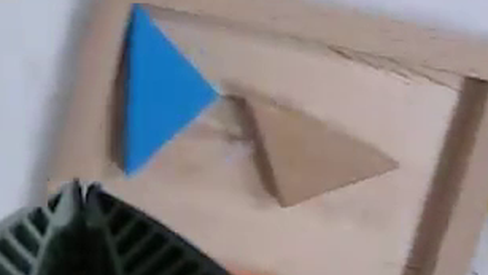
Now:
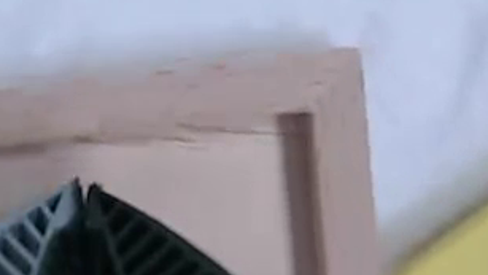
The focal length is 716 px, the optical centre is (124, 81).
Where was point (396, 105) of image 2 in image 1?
out of view
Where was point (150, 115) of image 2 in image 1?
[394, 52]
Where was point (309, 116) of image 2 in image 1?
[487, 84]
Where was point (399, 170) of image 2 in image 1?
out of view
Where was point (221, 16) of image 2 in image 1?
[452, 8]
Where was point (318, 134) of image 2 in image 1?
out of view
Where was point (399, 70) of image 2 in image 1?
out of view
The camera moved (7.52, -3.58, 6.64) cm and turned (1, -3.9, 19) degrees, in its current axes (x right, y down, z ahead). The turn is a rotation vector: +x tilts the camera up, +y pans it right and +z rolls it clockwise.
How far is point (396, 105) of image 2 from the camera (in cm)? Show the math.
In image 1: out of view, so can't triangulate
Estimated depth: about 12.7 cm
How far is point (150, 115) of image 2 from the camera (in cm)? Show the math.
In image 1: (394, 52)
Lens distortion: small
Without the rotation = (394, 52) rotated by (-1, 3.9, -19) degrees = (427, -33)
Disparity in x = 427 - 150 = 277 px
Pixels from centre = 427 - 124 = 303 px
Depth = (focal length * move right - pixels from centre * move ahead) / disparity = (716 * 7.52 - 303 * 6.64) / 277 = (5384.32 - 2011.92) / 277 = 3372.4 / 277 = 12.2 cm
